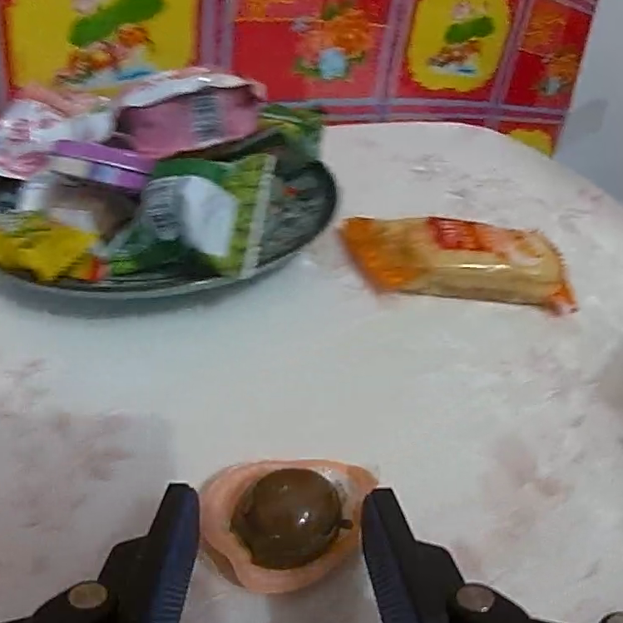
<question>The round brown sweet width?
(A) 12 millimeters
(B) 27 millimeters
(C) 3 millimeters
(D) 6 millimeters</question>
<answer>(B)</answer>
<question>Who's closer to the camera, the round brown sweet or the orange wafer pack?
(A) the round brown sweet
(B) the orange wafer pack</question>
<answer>(A)</answer>
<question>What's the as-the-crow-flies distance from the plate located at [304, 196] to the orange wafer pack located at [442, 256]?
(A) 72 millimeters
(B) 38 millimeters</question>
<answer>(A)</answer>
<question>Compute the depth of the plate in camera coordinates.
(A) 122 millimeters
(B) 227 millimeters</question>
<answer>(B)</answer>
